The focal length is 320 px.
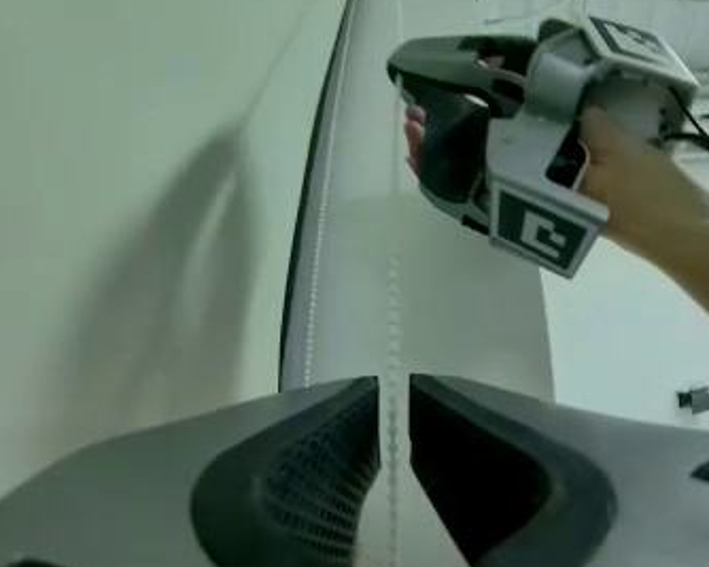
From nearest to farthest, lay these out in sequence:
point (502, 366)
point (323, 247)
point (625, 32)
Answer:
1. point (625, 32)
2. point (502, 366)
3. point (323, 247)

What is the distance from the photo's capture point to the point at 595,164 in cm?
12.9

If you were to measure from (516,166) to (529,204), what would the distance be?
0.060 feet

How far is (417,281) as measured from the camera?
0.290 m

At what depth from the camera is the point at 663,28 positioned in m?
0.922

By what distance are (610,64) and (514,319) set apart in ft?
0.647

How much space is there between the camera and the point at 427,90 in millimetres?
191

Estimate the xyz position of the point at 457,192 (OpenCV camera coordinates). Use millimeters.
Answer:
(63, -55, 183)

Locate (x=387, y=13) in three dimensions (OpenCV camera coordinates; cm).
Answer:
(4.3, -46.0, 42.9)

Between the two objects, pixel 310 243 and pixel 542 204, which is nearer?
pixel 542 204

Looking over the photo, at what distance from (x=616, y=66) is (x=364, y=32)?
1.525 ft

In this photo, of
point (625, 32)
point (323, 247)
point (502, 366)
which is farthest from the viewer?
point (323, 247)

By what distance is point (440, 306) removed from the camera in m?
0.276

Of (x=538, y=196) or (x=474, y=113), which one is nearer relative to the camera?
(x=538, y=196)

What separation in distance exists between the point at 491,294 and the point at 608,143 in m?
0.158

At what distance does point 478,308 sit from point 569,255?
0.132 m

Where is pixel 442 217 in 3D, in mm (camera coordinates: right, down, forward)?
(84, -62, 293)

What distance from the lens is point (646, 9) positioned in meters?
0.867

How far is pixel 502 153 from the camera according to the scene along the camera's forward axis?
126 millimetres

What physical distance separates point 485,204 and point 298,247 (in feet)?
0.728

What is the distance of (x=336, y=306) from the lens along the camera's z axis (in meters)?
0.318

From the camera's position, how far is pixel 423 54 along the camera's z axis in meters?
0.175

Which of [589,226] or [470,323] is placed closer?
[589,226]
